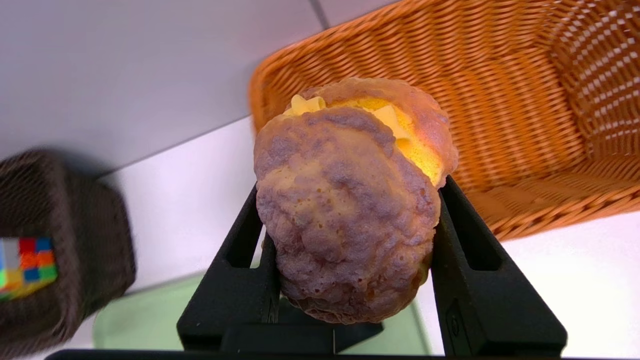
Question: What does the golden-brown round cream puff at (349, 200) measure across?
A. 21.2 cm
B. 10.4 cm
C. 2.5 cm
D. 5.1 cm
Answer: D

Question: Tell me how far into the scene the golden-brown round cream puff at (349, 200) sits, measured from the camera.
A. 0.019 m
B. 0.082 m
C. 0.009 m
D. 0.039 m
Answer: B

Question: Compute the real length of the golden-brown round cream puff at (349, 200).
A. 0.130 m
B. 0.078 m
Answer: B

